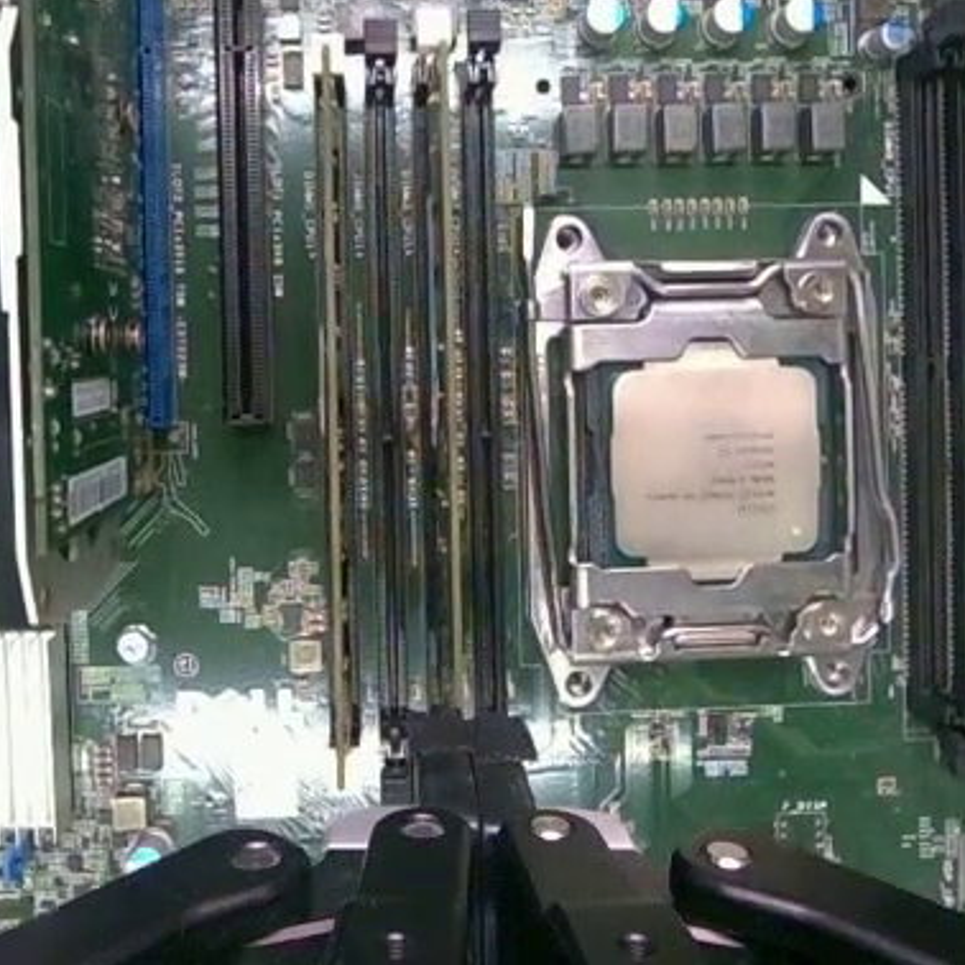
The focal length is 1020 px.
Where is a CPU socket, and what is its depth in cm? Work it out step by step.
Location: (716, 468)
Endpoints: (712, 264), (712, 657)
Apparent size = 657 − 264 = 393 px
Physical size ≈ 8.2 cm
Distance = focal length × physical size ÷ apparent size = 1020 × 8.2 ÷ 393 = 21.3 cm
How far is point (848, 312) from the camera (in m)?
0.214
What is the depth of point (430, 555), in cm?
21.2
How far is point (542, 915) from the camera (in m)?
0.096
